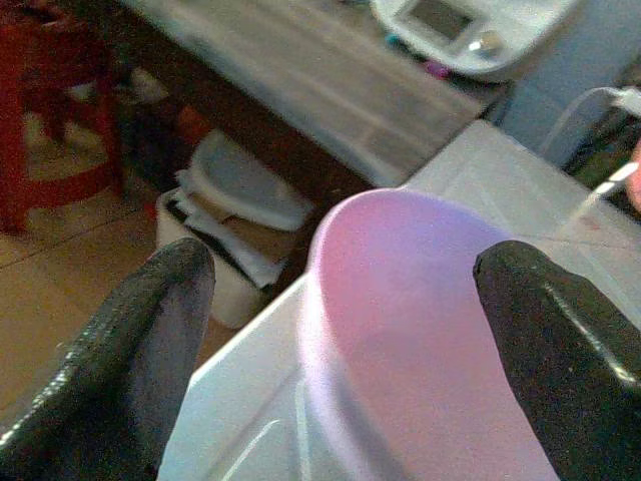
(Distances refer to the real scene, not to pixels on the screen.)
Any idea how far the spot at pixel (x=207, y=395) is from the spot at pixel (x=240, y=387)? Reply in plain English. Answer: Approximately 1.3 cm.
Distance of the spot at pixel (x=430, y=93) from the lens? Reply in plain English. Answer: I'd estimate 55.5 cm.
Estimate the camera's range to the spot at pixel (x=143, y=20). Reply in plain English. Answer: 41.3 cm or so.
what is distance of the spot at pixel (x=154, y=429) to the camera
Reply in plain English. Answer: It's about 6.7 cm away.
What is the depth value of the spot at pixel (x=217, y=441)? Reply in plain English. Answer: It's 14.3 cm away.
